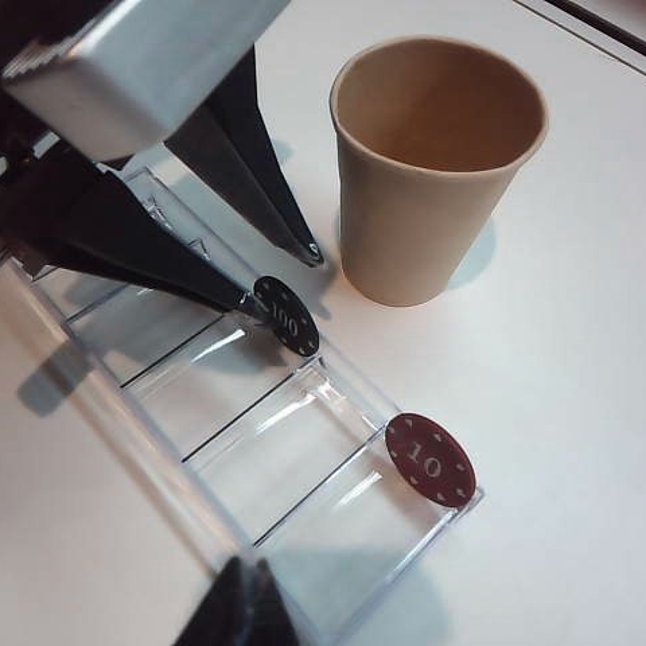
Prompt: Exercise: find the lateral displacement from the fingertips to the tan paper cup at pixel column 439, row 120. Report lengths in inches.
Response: 2.4 right

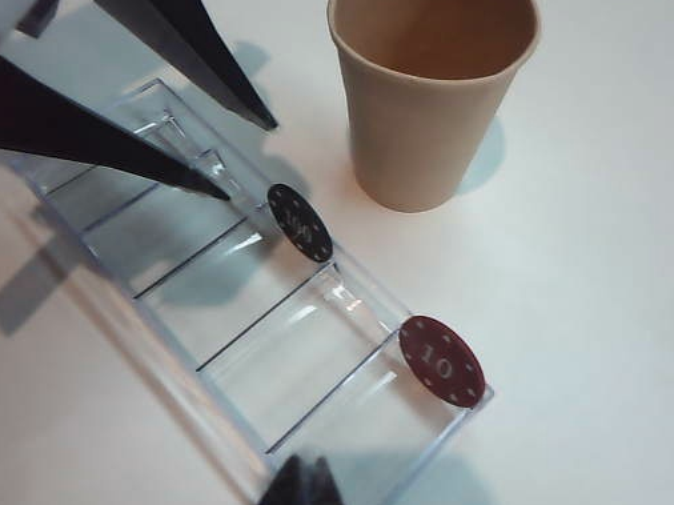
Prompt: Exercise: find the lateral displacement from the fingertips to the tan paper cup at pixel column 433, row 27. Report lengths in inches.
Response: 1.4 right

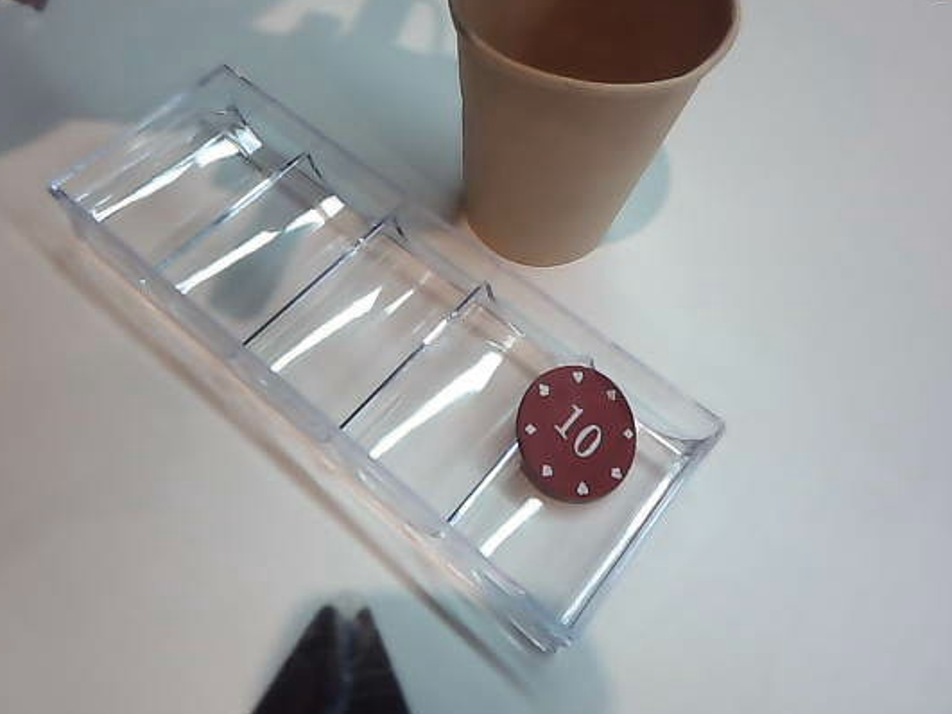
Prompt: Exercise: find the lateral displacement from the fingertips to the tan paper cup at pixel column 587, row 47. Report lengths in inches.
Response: 2.3 right

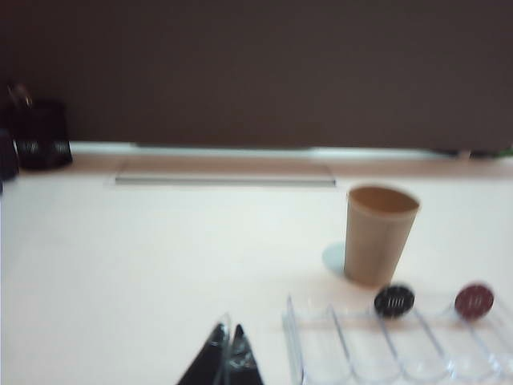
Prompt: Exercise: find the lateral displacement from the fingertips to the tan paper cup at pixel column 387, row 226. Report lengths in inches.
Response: 4.9 right

